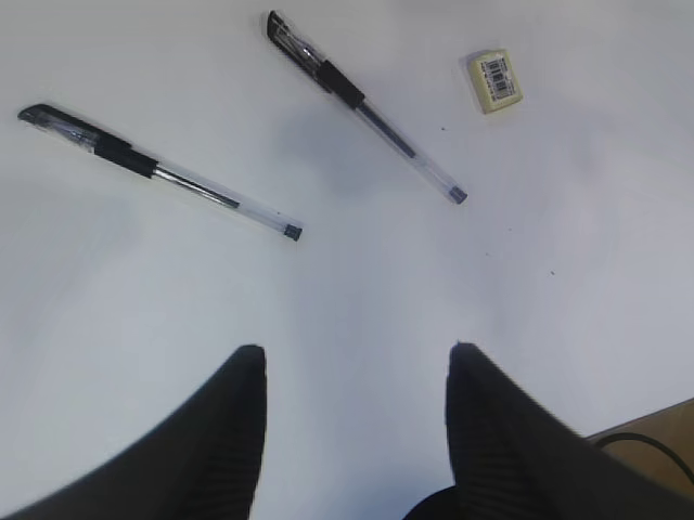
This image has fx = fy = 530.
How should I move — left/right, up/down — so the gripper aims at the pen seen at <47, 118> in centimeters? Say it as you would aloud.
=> Fifteen centimetres left, three centimetres up.
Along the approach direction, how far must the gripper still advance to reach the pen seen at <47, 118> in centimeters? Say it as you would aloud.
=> Seventeen centimetres.
